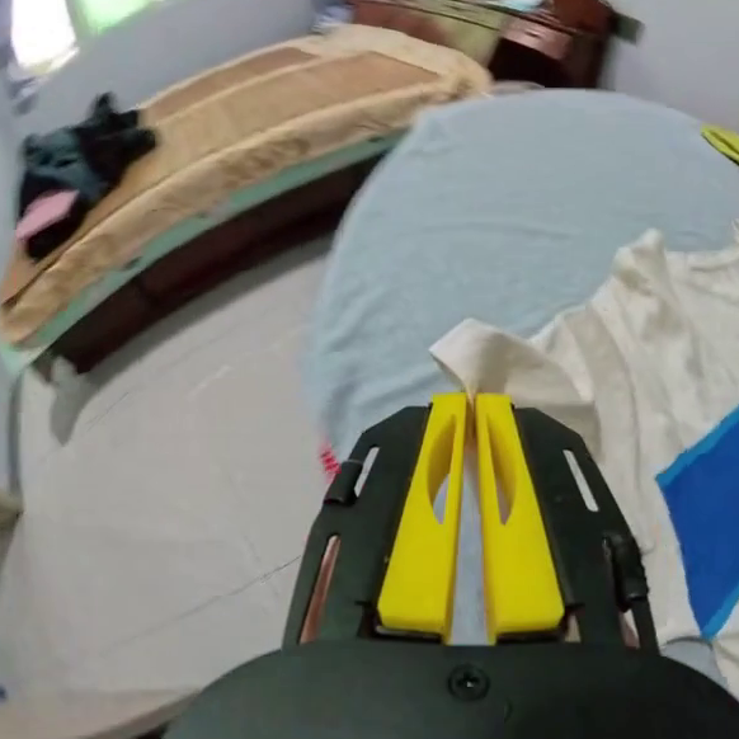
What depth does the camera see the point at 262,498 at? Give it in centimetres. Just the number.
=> 109.7
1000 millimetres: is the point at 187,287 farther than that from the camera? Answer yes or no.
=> Yes
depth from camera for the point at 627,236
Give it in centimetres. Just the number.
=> 36.5
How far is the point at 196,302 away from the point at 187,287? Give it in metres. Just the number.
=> 0.125
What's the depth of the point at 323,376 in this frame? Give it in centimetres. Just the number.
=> 35.6
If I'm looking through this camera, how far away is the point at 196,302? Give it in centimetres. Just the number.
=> 149.3
